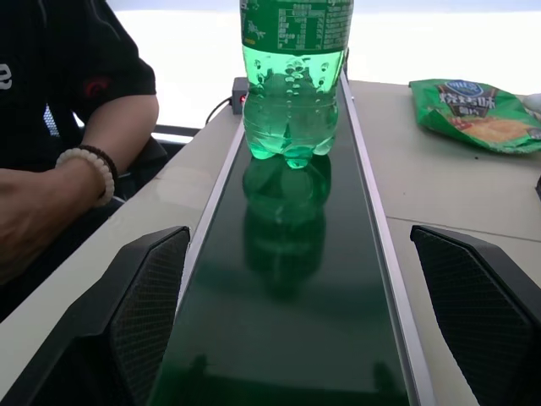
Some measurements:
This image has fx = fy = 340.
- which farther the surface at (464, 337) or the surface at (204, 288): The surface at (204, 288).
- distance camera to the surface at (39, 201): 13.3 in.
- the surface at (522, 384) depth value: 2.4 in.
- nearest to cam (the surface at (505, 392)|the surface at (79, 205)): The surface at (505, 392).
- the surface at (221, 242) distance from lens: 6.3 in.
